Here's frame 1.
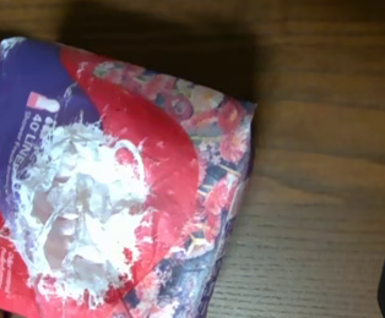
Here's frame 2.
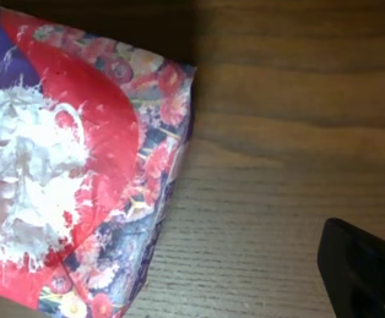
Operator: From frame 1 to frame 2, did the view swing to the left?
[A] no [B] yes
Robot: A
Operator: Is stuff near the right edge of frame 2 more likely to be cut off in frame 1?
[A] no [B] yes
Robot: B
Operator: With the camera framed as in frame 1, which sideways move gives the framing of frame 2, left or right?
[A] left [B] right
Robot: B
